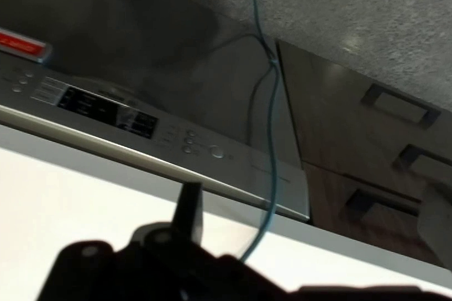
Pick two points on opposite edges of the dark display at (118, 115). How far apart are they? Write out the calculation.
Real size ≈ 12.0 cm
Opposite edges: (63, 95), (154, 128)
Size in pixels = √((154 - 63)² + (128 - 95)²) = 97 px
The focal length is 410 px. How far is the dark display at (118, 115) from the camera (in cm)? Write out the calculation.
Depth = focal length × real size / size in pixels = 410 × 12.0 / 97 = 50.7 cm
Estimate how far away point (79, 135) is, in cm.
48.4
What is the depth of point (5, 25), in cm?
61.3
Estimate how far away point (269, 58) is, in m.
0.994
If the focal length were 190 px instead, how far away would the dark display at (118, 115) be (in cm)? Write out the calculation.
Depth = focal length × real size / size in pixels = 190 × 12.0 / 97 = 23.5 cm
